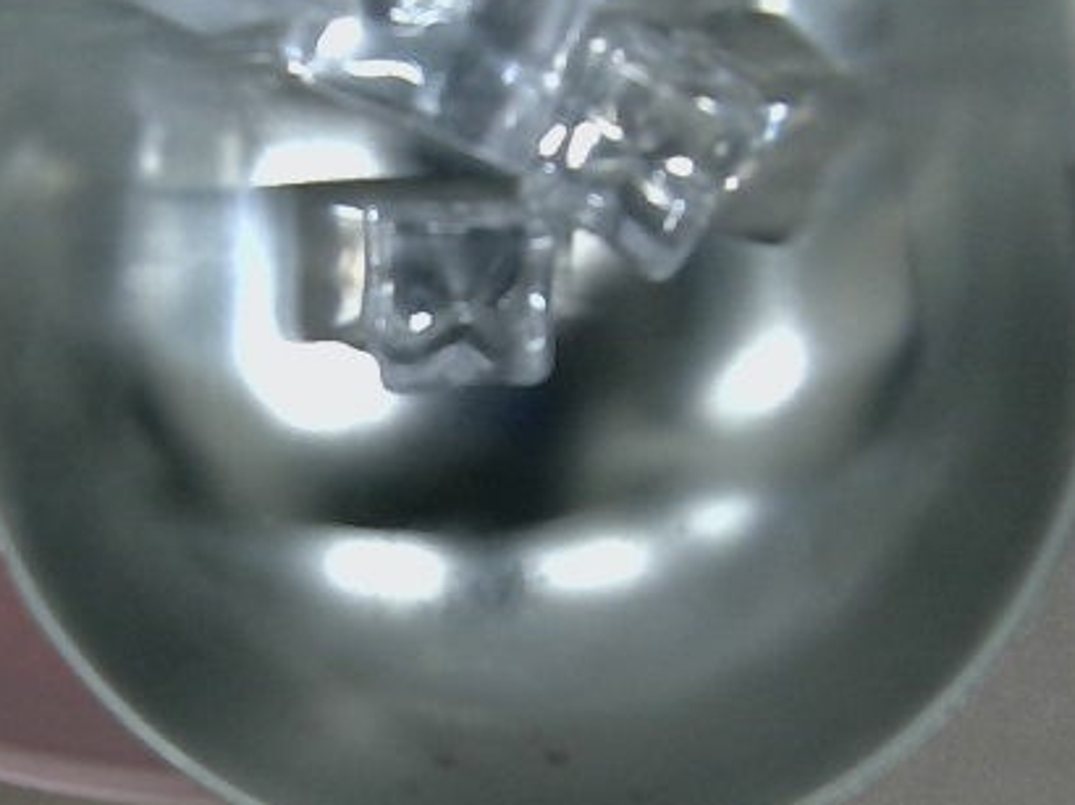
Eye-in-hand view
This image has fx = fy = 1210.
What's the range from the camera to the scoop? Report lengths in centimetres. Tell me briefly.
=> That's 12.2 cm.
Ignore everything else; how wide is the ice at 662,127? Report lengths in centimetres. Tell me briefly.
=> My estimate is 1.9 cm.
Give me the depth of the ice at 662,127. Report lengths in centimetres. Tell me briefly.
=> Approximately 12.1 cm.
